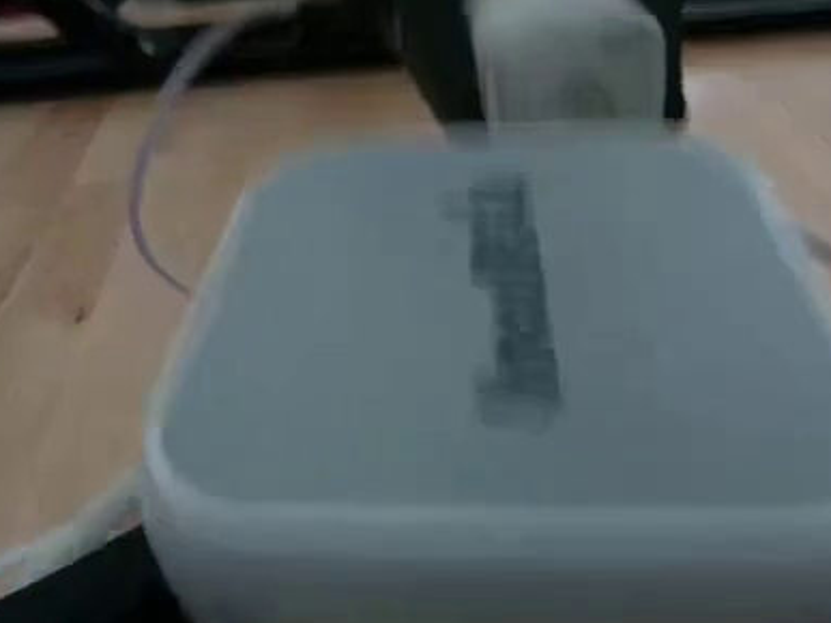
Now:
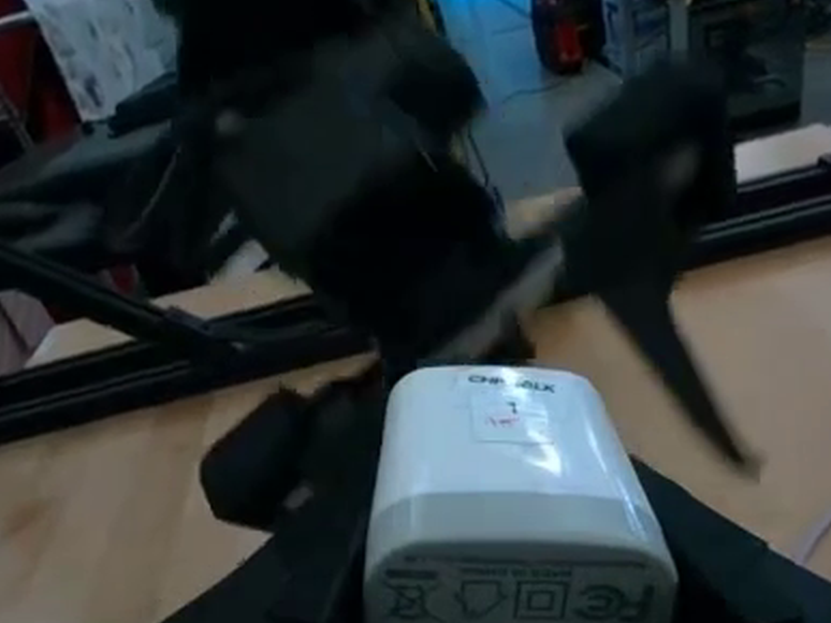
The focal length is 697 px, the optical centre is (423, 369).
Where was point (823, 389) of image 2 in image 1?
[726, 146]
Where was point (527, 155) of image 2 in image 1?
hidden
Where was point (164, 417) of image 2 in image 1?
[54, 113]
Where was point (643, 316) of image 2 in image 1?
moved
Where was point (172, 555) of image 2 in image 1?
[51, 220]
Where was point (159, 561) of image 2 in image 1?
[36, 224]
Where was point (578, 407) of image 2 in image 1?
moved
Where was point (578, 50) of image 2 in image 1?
out of view
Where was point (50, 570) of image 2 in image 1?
out of view
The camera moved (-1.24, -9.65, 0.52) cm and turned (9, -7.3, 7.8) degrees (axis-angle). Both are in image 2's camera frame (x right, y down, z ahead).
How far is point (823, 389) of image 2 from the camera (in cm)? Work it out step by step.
Same point in image 1: (726, 146)
Lens distortion: small
With the camera's turn undone = (726, 146) rotated by (-9, 7.3, -7.8) degrees = (795, 206)
Parallax in y = 206 - 389 = -183 px
Pixels from centre = 206 - 369 = -163 px
Depth = (focal length · move down - pixels from centre · move ahead) / parallax = (697 · (-9.65) - (-163) · 0.52) / (-183) = (-6726.05 - (-84.76)) / (-183) = -6641.29 / (-183) = 36.3 cm
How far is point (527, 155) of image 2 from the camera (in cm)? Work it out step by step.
Same point in image 1: hidden, so can't triangulate
Depth by eye ≈ 304.0 cm
